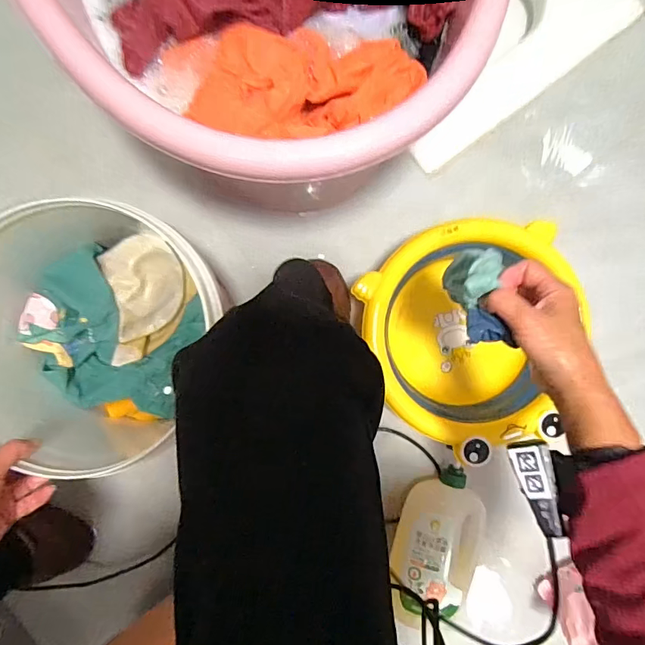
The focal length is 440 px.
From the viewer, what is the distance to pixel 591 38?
0.679 meters

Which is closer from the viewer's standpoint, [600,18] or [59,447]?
[59,447]

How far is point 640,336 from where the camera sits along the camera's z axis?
70.4cm

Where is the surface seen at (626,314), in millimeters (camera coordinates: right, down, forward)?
(488, -13, 711)

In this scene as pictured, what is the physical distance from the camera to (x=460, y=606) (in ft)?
1.969

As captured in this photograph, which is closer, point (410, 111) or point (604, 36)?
point (410, 111)

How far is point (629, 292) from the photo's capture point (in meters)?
0.705

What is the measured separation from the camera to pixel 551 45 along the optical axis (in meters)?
0.684

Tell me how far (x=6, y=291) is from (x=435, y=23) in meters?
0.541

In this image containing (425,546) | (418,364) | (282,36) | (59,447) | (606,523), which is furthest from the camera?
(418,364)

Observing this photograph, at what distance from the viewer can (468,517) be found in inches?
24.49

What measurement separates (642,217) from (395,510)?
1.949 ft

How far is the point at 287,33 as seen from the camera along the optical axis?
1.470ft

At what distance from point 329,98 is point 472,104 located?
0.368 meters

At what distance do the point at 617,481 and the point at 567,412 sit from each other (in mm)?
56

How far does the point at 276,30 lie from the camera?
44.5cm

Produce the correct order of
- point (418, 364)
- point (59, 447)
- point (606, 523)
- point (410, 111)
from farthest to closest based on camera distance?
point (418, 364), point (59, 447), point (410, 111), point (606, 523)

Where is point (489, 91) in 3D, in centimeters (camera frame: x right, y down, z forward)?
(25.9, -35.9, 68.7)

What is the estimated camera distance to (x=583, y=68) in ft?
2.237

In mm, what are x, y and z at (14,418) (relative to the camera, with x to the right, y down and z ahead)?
(-324, 101, 467)

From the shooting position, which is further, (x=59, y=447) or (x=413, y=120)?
(x=59, y=447)

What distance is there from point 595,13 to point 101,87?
0.732 m

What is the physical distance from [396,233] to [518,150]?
23.2cm
